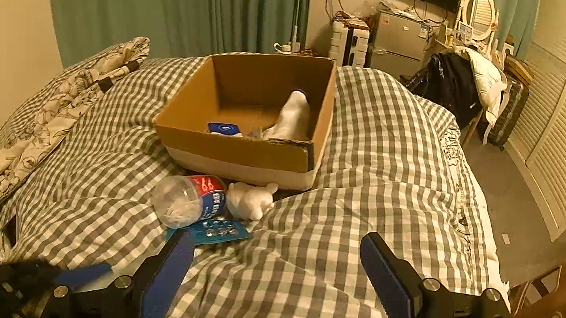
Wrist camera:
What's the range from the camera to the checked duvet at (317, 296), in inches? 6.6 in.
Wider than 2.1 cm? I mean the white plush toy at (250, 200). Yes.
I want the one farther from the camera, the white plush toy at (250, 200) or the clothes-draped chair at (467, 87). The clothes-draped chair.
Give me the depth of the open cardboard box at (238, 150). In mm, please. 278 mm.
